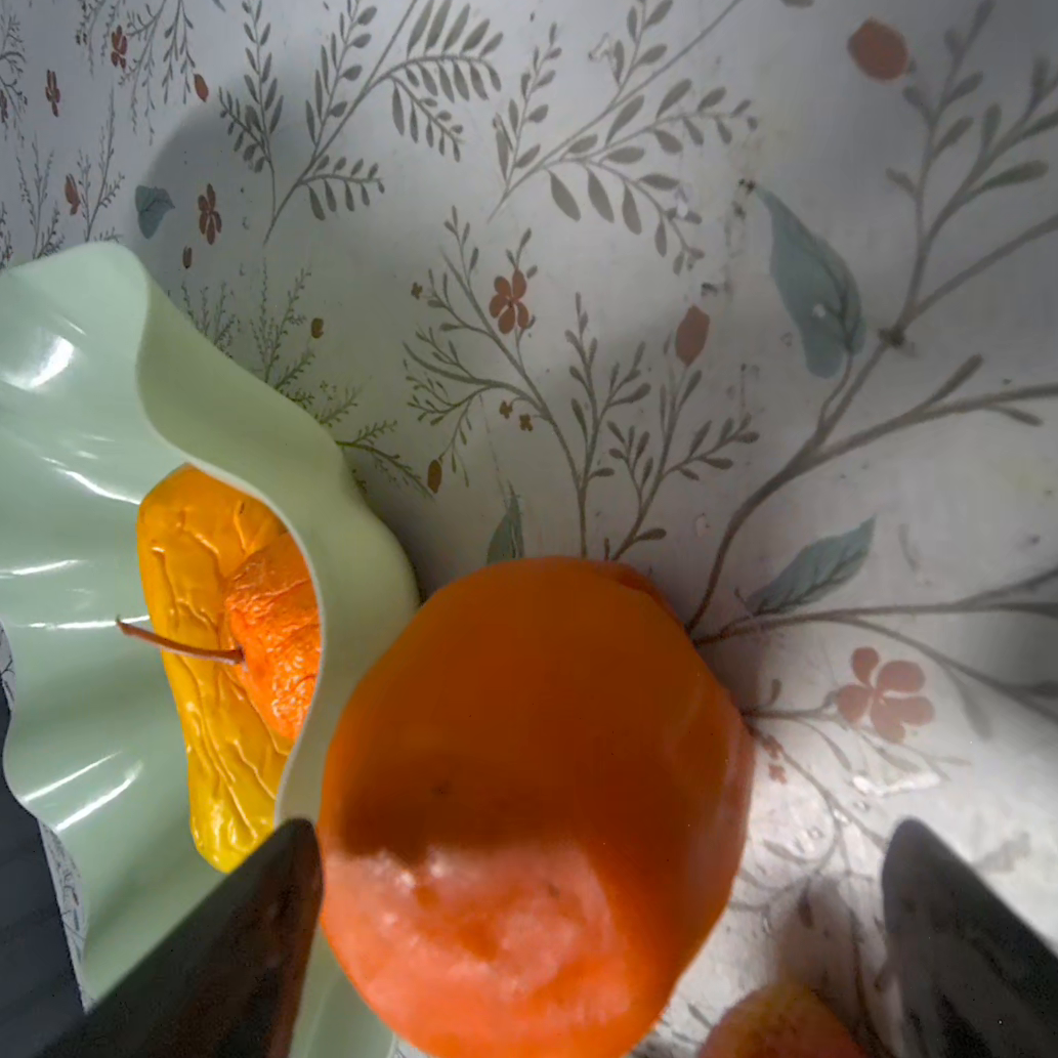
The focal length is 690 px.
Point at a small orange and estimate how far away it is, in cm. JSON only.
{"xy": [533, 817], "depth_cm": 8.9}
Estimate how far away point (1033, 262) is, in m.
0.096
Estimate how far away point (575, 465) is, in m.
0.152
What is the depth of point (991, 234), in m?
0.098
